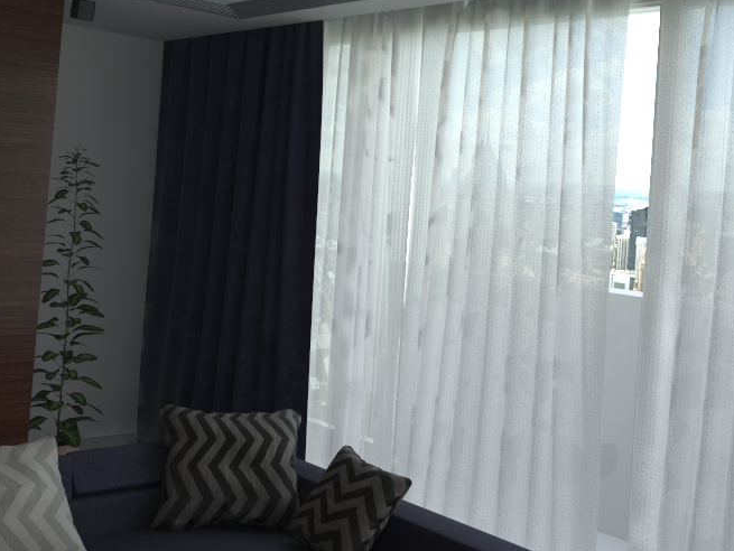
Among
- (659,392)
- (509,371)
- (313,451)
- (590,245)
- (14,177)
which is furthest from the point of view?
(313,451)

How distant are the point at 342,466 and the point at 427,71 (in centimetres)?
183

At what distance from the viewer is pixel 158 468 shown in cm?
411

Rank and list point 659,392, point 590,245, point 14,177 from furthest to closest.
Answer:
point 14,177 → point 590,245 → point 659,392

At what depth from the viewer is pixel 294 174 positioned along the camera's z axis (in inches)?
202

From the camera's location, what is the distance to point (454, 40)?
14.3 ft

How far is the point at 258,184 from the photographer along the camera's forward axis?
532cm

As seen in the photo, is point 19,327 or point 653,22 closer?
point 653,22

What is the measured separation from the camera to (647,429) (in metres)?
3.68

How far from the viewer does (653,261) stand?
11.9 ft

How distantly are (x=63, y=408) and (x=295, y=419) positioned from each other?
225 centimetres

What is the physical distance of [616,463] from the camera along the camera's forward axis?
3.96 m

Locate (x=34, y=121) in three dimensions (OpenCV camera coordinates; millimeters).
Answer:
(-1552, -715, 4544)

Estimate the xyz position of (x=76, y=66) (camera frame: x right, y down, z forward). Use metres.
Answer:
(-1.72, -1.23, 5.74)

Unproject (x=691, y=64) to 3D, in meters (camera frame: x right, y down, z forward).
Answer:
(1.17, -0.76, 3.52)

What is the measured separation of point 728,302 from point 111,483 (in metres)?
2.40

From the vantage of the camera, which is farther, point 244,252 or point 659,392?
point 244,252

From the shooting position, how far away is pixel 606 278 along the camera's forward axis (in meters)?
3.84

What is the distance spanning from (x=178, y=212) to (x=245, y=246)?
760 mm

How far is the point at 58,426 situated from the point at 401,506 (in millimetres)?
2344

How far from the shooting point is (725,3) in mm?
3398

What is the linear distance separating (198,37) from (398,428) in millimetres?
2662
